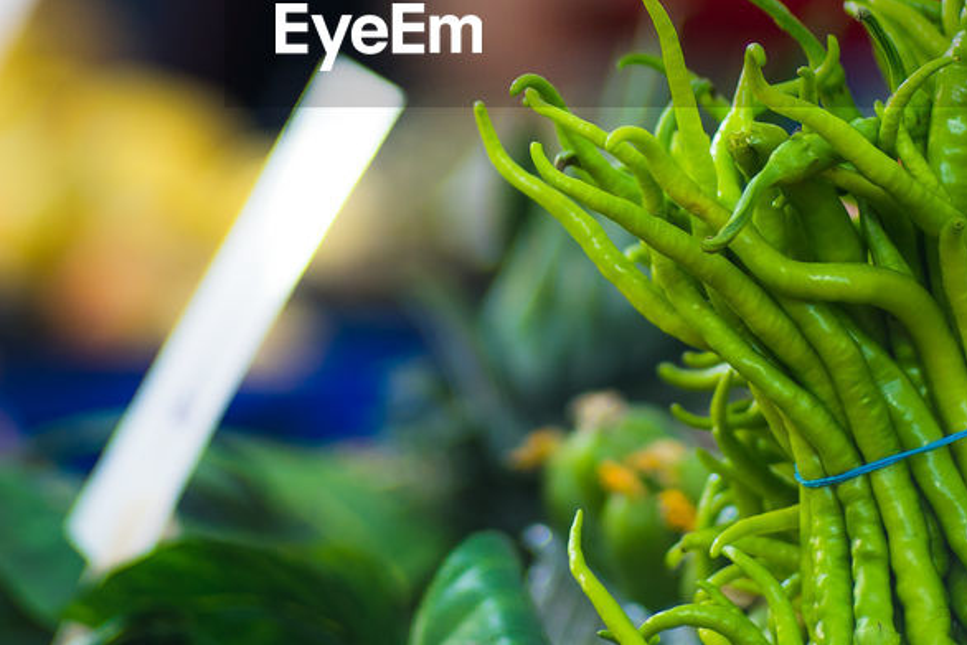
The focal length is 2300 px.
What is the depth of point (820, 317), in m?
0.62
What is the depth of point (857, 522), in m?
0.62
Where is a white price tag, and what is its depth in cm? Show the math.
Location: (231, 312)
Edges: (93, 566), (367, 71)
Span in the image = sqrt((367 - 93)^2 + (566 - 71)^2) = 566 px
Real span ≈ 20.0 cm
Distance from the camera = focal length * real span / span in the image = 2300 * 20.0 / 566 = 81.3 cm
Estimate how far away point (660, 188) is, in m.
0.62
